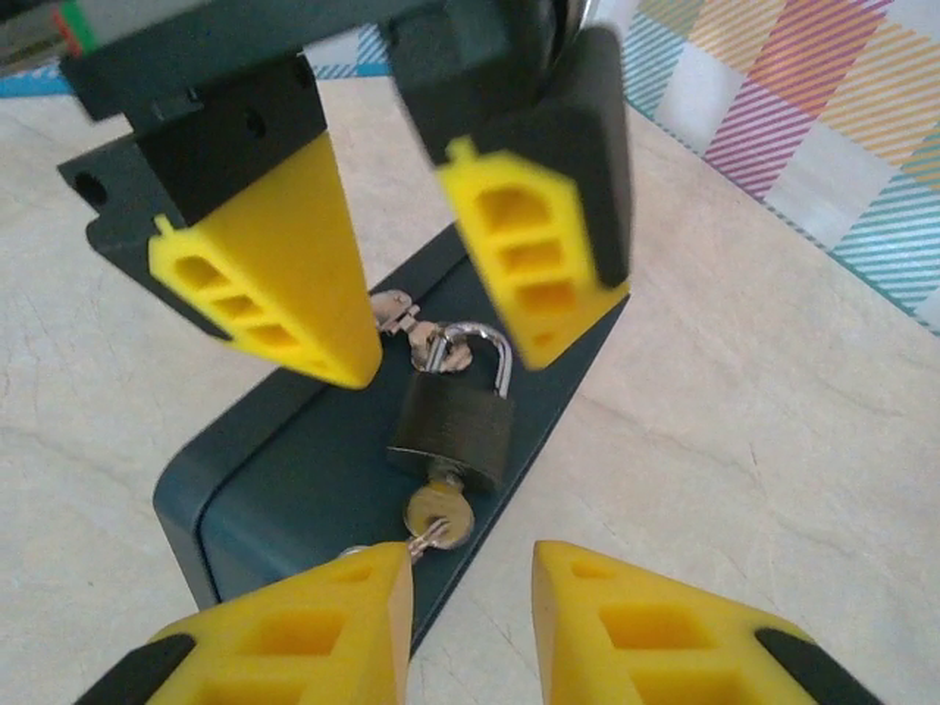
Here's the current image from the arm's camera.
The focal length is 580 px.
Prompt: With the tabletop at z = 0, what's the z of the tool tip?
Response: The tips are 175 mm up.

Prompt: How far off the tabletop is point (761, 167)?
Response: It's 20 mm up.

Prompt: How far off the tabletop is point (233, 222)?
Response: It's 194 mm up.

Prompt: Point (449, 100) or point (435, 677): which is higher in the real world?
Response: Point (449, 100) is higher.

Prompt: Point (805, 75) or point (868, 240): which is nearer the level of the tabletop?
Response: Point (868, 240) is lower.

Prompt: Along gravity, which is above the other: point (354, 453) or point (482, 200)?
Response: Point (482, 200) is higher.

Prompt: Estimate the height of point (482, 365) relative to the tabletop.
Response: It's 128 mm up.

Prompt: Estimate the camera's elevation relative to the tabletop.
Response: It's 266 mm up.

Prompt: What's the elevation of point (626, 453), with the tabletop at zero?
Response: Its height is 0 mm.

